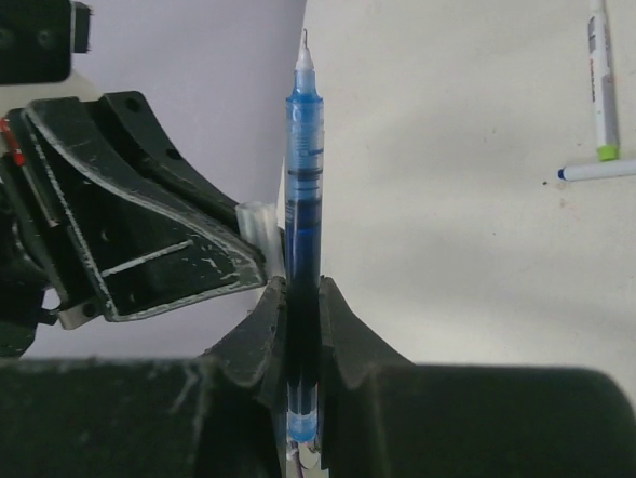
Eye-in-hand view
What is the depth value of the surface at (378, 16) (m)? around 0.543 m
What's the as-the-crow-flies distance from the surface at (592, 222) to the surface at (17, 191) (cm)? around 31.5 cm
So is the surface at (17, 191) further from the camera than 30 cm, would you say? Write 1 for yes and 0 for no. 0
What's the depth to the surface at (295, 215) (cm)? around 10.8 cm
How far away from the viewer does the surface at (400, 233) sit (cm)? around 44.0 cm
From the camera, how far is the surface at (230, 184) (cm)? around 82.7 cm
